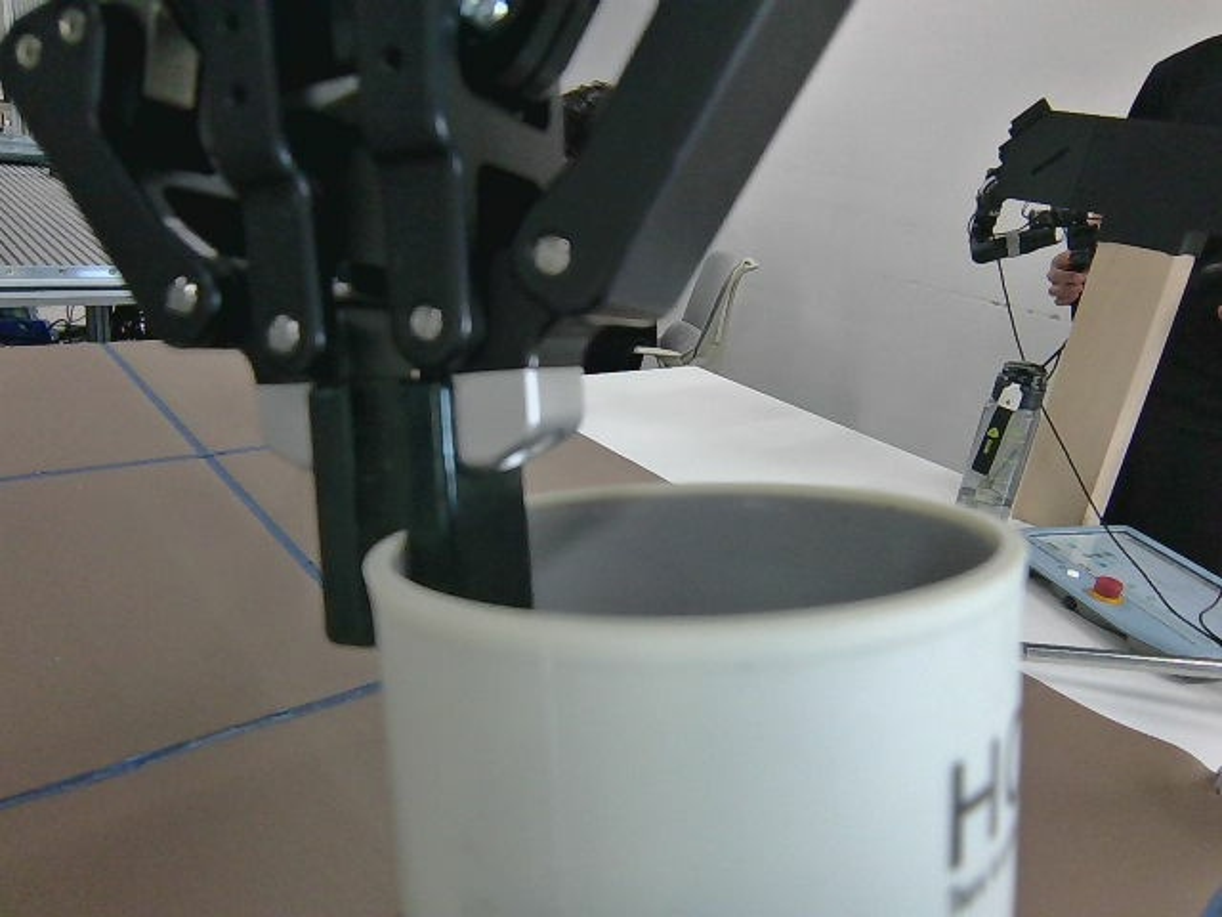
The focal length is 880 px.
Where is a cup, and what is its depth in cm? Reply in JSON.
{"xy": [745, 711], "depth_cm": 10.2}
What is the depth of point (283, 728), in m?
0.51
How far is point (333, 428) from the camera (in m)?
0.15
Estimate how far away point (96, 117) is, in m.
0.15
